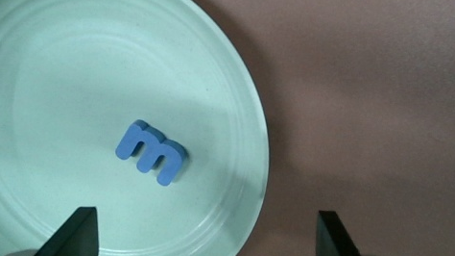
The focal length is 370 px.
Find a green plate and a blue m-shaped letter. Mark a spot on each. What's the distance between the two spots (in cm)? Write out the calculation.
Green plate: pixel (36, 44), depth ≈ 21.2 cm
Blue m-shaped letter: pixel (152, 153), depth ≈ 20.7 cm
Difference across the image ≈ 9.1 cm
Depth difference = 21.2 - 20.7 = 0.5 cm
Distance = √(difference across the image² + depth difference²) = √(9.1² + 0.5²) = 9.1 cm
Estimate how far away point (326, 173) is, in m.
0.210
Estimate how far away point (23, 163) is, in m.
0.231
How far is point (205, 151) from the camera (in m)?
0.211
